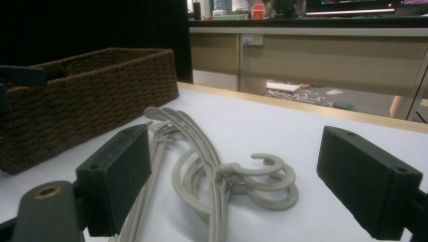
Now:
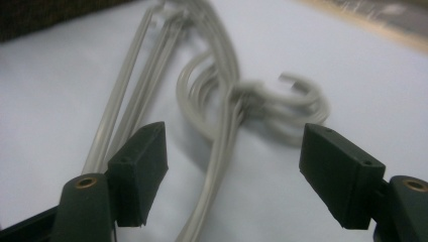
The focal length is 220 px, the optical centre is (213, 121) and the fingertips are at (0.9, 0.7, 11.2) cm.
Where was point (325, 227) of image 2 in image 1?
out of view
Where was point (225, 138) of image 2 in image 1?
[218, 211]
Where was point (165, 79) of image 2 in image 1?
[160, 177]
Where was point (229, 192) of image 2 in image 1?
out of view
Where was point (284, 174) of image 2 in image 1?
[277, 237]
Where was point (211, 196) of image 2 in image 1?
out of view
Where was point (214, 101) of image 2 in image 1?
[204, 187]
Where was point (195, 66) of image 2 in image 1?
[184, 160]
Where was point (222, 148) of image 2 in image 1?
[217, 219]
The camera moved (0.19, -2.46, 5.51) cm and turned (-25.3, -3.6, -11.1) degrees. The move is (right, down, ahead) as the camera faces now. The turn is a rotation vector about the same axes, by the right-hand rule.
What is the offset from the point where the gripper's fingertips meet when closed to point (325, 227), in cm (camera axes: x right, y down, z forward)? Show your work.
Same point in image 1: out of view, so can't triangulate
Estimated depth: about 16.9 cm
Right of the camera: about 8.7 cm
Down from the camera: about 8.3 cm
Offset = (right, down, depth) - fingertips = (8.7, 8.3, 16.9) - (0.9, 0.7, 11.2) = (7.8, 7.6, 5.7) cm
Is that point where the fingertips would close? no
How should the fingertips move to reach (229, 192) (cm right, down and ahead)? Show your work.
Same point in image 1: out of view, so can't triangulate
Estimated depth: about 18.3 cm
Right of the camera = (x - centre x) * depth / focal length = (229 - 213) * 18.3 / 220 = 1.3 cm
Down from the camera = (y - centre y) * depth / focal length = (192 - 121) * 18.3 / 220 = 5.9 cm
Offset = (right, down, depth) - fingertips = (1.3, 5.9, 18.3) - (0.9, 0.7, 11.2) = (0.4, 5.2, 7.1) cm
Is that point where the fingertips would close? no
